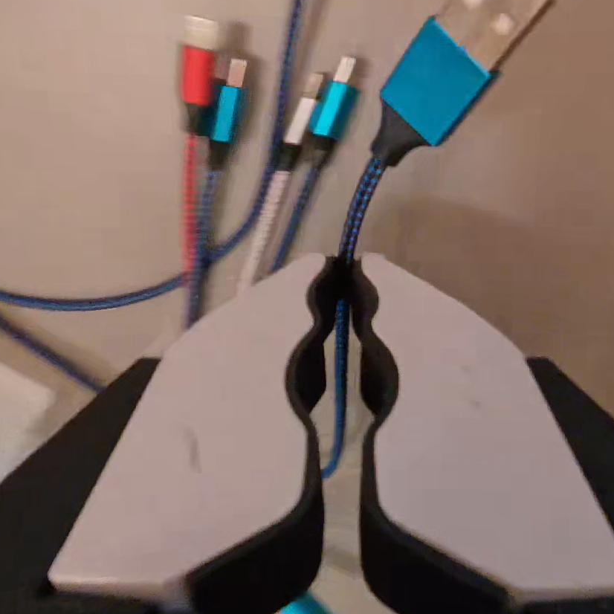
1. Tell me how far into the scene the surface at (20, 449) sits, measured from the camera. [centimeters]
Approx. 23.4 cm.
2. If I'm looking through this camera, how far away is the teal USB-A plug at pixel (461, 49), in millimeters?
Approx. 112 mm.
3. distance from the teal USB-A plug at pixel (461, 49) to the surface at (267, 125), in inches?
Approx. 2.9 in.
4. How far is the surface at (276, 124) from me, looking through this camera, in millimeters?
Approx. 172 mm.
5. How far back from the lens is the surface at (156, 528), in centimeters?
Approx. 7.0 cm.
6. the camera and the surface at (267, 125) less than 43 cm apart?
Yes.
